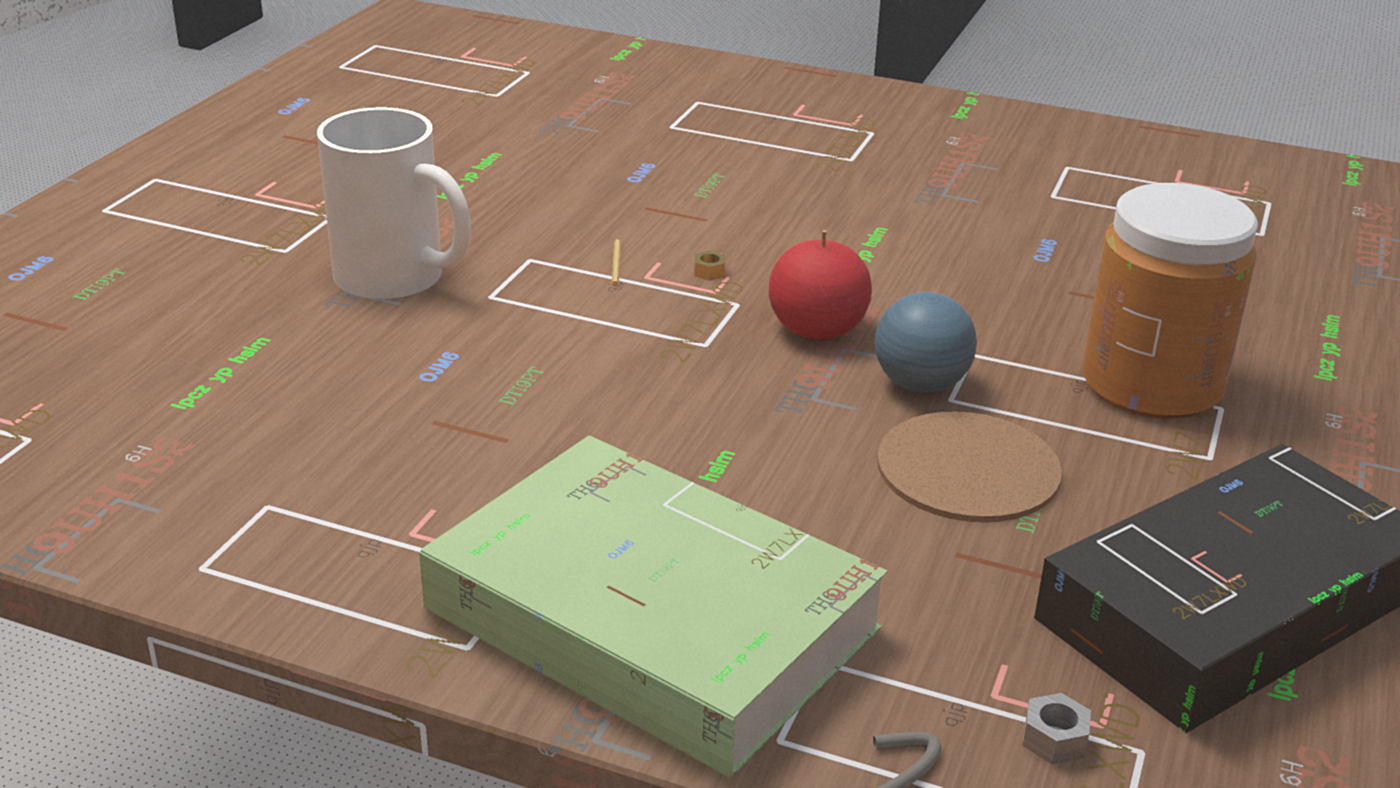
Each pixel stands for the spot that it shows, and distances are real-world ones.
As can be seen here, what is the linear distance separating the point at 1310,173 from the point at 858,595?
0.654m

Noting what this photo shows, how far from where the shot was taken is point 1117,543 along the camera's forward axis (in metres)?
0.742

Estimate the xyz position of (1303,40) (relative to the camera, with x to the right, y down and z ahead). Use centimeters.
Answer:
(120.1, -70.4, 322.6)

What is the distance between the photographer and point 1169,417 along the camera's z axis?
89.9 centimetres

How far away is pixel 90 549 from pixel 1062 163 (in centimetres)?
73.5

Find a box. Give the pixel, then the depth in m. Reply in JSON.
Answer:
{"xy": [1226, 584], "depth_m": 0.719}

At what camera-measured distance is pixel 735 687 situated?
661 millimetres

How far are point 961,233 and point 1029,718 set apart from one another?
1.571 ft

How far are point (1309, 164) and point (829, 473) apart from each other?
56.0 cm

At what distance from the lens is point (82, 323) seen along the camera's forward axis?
0.959 m

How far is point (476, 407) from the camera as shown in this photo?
2.930ft

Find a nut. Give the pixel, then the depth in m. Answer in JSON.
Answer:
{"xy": [1061, 718], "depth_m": 0.689}

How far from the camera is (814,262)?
0.933 meters

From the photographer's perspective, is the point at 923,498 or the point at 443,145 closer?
the point at 923,498

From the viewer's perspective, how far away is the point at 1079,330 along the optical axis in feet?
3.220

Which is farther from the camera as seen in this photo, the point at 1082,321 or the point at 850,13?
the point at 850,13

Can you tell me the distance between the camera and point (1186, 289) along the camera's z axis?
33.50 inches

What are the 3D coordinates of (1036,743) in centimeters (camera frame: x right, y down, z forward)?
(14.0, 14.6, 67.6)

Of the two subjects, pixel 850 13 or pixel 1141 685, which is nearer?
pixel 1141 685
